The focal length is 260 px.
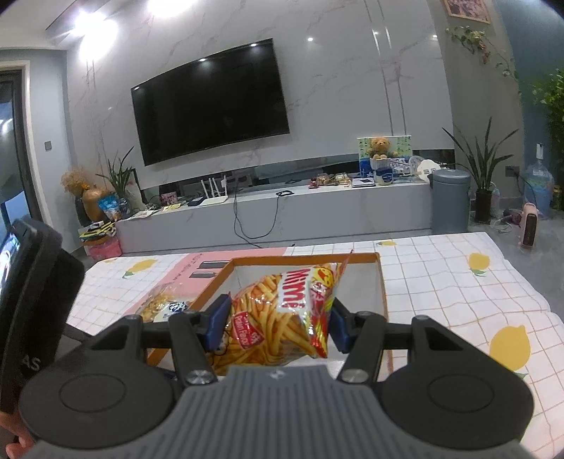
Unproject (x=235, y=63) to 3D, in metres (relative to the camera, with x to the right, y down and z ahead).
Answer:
(-0.292, -1.180, 1.494)

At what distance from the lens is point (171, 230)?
1.89 m

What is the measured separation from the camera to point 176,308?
0.38m

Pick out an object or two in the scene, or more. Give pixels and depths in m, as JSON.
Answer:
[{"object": "dark television", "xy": [212, 99], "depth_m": 1.622}, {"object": "grey bin", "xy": [449, 201], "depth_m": 1.262}]

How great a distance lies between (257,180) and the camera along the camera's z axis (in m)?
1.93

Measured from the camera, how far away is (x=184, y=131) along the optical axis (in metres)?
1.75

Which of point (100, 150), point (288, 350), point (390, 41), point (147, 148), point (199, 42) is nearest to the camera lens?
point (288, 350)

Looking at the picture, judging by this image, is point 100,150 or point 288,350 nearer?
point 288,350

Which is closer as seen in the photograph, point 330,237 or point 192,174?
point 330,237

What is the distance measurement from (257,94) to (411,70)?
1084 mm

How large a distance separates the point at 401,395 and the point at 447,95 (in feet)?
6.76

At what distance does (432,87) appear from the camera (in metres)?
1.40

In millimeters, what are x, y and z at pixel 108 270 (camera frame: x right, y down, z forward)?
(-557, 105, 731)

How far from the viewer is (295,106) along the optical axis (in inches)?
64.68

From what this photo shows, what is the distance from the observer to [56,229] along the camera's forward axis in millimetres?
2032

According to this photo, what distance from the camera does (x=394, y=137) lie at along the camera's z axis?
1.58m

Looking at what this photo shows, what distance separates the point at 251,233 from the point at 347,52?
4.681ft

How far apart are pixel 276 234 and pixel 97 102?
2.14m
